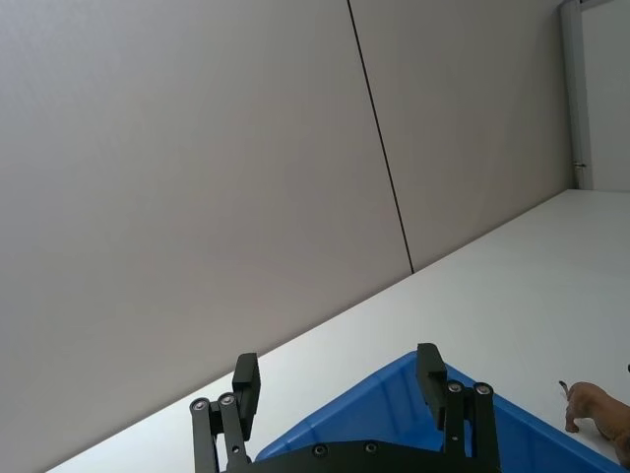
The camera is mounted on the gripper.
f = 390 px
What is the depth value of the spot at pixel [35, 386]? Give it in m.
roughly 0.420 metres

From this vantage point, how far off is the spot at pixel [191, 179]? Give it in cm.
roughly 46.8 centimetres

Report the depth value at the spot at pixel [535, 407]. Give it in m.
roughly 0.346 metres

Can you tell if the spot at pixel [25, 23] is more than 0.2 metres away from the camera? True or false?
true

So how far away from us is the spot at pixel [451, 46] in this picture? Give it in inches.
roughly 24.0 inches

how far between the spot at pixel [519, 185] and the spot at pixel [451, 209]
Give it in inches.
roughly 6.8 inches

